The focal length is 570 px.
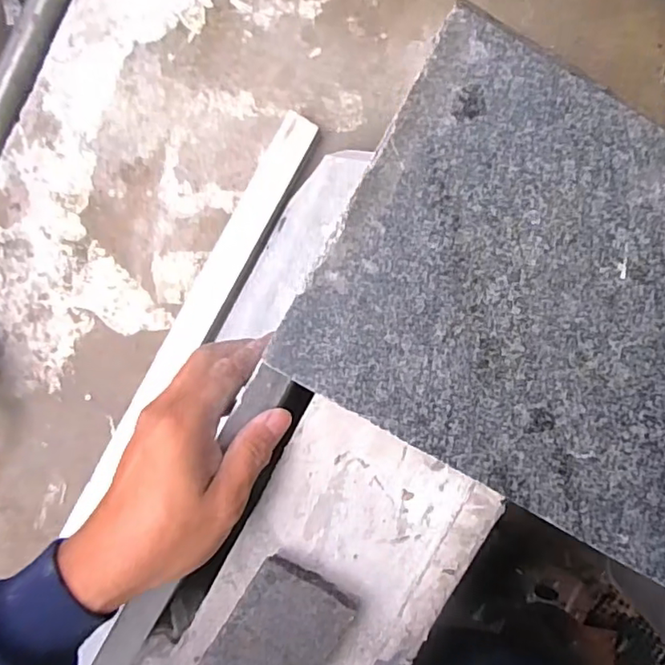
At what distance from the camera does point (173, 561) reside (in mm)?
293

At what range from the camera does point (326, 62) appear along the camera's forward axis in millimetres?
696

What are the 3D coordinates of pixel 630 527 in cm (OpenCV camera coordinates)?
(16.4, 10.7, 29.6)

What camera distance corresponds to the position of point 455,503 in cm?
32.7

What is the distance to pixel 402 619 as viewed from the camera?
1.098 feet

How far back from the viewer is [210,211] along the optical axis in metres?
0.713

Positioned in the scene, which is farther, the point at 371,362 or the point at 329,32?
the point at 329,32

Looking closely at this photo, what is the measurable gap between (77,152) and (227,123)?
0.598 ft

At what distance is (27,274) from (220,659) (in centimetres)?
57.7

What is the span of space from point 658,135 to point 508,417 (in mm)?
160

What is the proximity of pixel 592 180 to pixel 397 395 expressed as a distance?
14.7 centimetres

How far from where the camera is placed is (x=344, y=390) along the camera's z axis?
0.302 m

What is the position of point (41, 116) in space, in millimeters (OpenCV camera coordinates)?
(-340, -252, 726)

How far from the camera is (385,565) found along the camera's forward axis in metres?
0.334

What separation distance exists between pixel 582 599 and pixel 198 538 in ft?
4.509

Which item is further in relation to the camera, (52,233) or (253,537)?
(52,233)

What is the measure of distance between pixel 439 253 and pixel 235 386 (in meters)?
0.130

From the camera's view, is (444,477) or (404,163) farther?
(444,477)

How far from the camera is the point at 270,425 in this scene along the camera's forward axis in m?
0.320

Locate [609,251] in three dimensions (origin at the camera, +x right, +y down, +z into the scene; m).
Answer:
(0.142, -0.041, 0.286)

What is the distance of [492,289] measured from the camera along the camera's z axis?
0.292 metres

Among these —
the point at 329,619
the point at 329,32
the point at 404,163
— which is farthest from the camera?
the point at 329,32

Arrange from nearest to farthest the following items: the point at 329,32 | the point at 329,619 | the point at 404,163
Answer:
the point at 404,163, the point at 329,619, the point at 329,32
